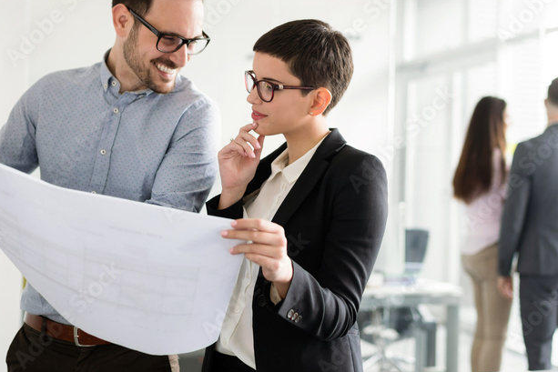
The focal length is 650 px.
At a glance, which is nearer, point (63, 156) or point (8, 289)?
point (63, 156)

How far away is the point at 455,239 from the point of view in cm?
415

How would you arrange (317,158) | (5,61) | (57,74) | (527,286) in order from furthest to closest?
(527,286) > (5,61) > (57,74) > (317,158)

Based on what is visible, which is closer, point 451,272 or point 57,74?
point 57,74

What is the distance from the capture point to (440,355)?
4273 mm

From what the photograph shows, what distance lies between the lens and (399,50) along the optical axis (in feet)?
13.5

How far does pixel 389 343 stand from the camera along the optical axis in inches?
162

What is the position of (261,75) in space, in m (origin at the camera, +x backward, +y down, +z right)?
(-1.32, -0.22, -0.03)

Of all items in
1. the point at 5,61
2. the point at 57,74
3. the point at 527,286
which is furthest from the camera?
the point at 527,286

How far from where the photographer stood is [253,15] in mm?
3764

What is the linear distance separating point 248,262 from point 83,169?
419mm

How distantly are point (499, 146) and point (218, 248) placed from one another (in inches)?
128

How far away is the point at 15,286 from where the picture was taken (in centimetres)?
307

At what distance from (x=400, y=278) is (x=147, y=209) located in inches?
133

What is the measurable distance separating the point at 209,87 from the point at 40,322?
2.35 m

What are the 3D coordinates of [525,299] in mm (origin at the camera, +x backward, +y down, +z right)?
(-3590, 630, 1367)

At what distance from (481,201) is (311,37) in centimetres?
290

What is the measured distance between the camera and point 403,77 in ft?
13.5

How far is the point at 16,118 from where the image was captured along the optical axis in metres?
1.50

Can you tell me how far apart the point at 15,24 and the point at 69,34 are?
0.35 m

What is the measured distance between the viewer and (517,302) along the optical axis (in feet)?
13.0

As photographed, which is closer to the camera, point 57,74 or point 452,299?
point 57,74

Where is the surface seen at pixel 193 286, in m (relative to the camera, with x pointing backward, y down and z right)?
(-1.01, 0.15, -0.13)
